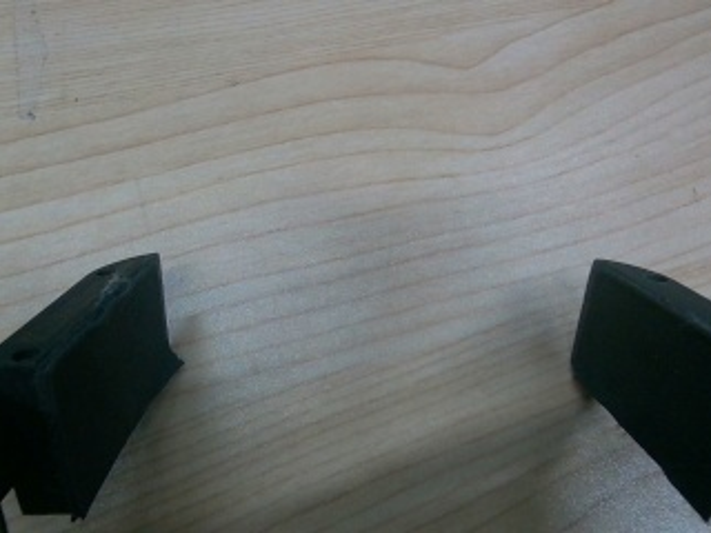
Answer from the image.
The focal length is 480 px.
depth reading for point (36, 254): 4.2 inches
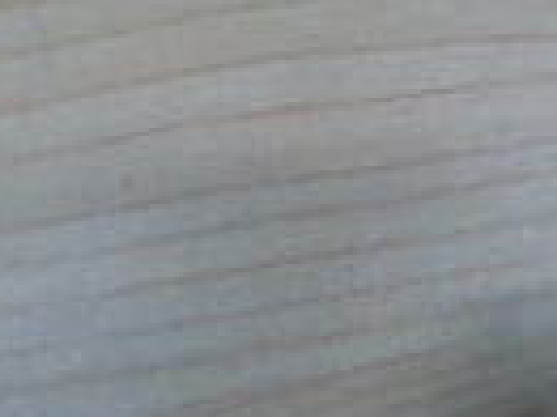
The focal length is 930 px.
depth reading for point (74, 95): 4.7 inches
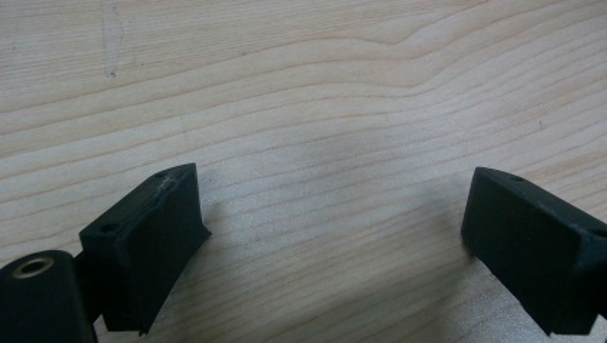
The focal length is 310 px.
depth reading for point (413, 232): 3.9 inches
